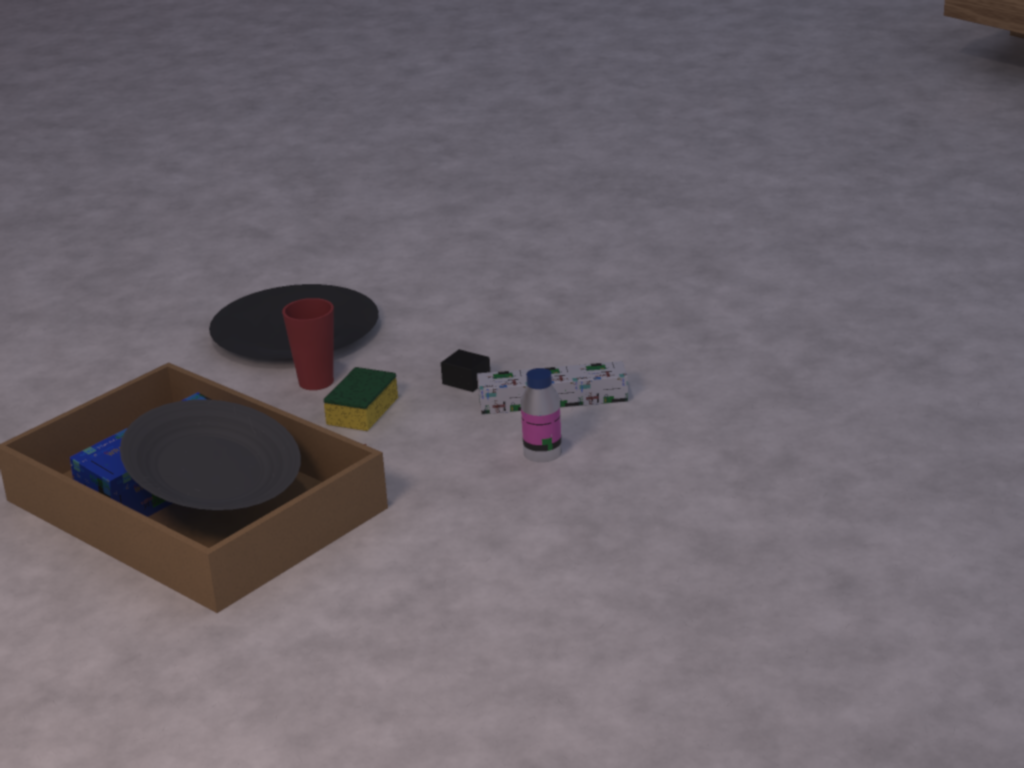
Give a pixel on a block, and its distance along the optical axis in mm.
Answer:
[464,369], 2311 mm

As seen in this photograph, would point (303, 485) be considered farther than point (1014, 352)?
No

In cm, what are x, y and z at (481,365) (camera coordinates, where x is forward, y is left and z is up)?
(232.3, 3.9, 2.4)

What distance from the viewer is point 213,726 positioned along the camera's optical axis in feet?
5.73

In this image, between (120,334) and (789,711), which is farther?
(120,334)

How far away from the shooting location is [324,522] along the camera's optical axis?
2.01 meters

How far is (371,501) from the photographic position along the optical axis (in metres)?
2.06

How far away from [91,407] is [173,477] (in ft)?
0.73

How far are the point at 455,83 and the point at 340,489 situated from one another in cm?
156.0

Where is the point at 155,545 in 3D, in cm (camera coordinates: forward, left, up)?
(194.5, 38.5, -17.4)

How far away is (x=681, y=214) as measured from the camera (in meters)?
2.80

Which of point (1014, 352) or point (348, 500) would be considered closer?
point (348, 500)

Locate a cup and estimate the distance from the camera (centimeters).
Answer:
(311, 341), 230.7 centimeters

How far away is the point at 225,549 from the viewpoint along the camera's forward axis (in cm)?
189.7

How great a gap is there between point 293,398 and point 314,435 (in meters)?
0.23

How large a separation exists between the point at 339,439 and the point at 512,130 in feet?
4.00

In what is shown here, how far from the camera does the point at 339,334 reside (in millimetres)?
2479

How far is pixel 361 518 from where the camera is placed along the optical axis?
2.05 metres

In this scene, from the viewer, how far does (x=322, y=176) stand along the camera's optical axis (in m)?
3.02
